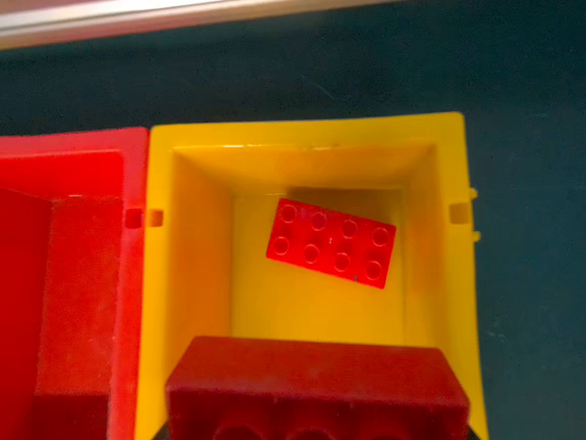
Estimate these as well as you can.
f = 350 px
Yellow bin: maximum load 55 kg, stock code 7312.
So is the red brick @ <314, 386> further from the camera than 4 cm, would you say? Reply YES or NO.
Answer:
YES
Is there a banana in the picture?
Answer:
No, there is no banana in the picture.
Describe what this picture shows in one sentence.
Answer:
A red toy brick lies in a yellow bin beside a red bin on a dark surface, with another red brick close to the camera at the bottom.
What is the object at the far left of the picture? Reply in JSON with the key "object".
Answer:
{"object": "red bin"}
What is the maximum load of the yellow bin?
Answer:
The maximum load of the yellow bin is 55 kg.
